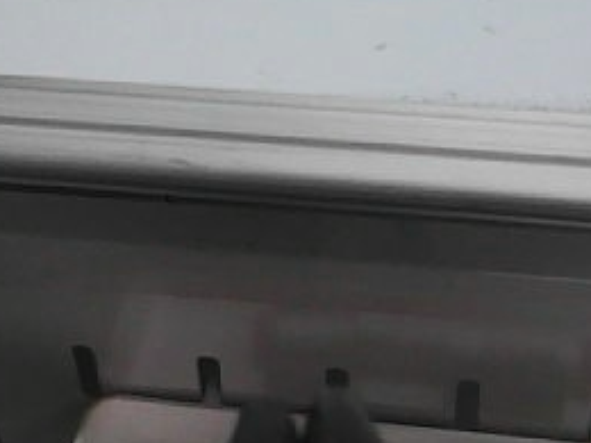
The range from the camera to the small white tray at <137, 441> is 35.7 centimeters.
The vector from the small white tray at <137, 441> to point <19, 337> has a length of 5.0 centimeters.
From the lens, point <19, 337> is about 35.1 centimeters away.
Depth-wise, of point <330, 271> and point <146, 78>, the nearer is point <146, 78>.
In camera coordinates, point <333, 176> has a depth of 22.6 centimeters.
The depth gap between point <46, 112> and the farther point <442, 312> is 7.4 centimeters.
